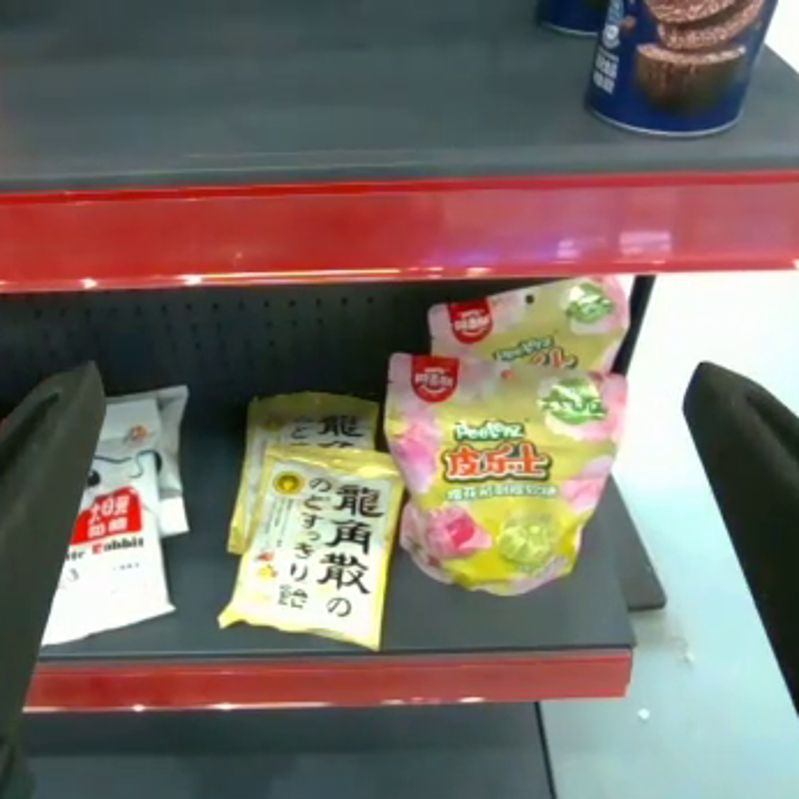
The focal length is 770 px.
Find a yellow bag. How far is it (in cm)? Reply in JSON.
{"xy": [312, 569], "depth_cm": 64.7}
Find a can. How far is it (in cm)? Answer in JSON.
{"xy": [682, 47], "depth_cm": 30.1}
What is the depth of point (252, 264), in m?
0.318
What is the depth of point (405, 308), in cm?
76.1
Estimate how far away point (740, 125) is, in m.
0.327
